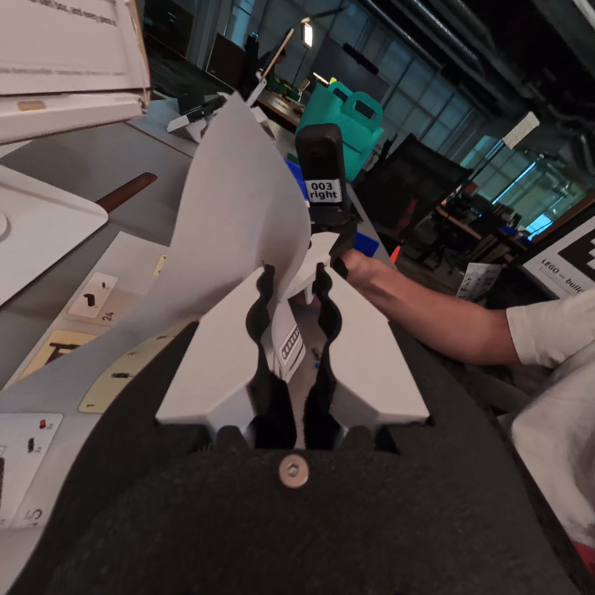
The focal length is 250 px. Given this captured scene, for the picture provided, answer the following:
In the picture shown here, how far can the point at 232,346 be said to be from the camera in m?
0.08

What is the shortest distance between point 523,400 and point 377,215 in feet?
3.21

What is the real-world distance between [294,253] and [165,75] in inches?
198.65

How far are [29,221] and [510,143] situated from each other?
4.31 metres

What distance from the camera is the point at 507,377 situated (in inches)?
87.59

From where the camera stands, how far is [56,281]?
0.22 metres

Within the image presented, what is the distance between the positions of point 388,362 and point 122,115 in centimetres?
26.6

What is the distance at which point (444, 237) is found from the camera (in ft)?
10.98

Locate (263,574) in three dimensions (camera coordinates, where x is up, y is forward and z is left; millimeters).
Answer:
(-42, 38, 5)

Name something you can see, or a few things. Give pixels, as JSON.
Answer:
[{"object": "green bag", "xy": [344, 129]}]

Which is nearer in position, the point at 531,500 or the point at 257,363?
the point at 257,363

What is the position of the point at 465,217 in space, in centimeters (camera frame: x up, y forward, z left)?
(102.4, 317.8, -214.4)

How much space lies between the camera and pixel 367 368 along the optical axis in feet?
0.25

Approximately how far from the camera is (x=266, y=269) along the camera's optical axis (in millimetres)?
131

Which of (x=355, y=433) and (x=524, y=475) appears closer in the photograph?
(x=355, y=433)

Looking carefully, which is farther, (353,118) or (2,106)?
(353,118)

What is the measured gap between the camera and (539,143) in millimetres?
4973

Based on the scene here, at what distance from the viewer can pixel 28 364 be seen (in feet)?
0.56
